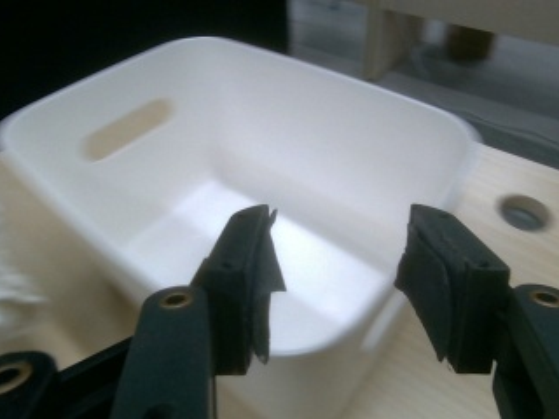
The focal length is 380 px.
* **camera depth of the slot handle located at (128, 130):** 49 centimeters
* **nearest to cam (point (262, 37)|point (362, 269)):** Point (362, 269)
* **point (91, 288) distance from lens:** 33 centimeters
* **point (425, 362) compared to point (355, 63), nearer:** Point (425, 362)
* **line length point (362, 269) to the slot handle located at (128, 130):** 35 centimeters
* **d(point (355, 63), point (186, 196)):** 173 centimeters
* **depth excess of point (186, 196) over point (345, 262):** 6 centimeters
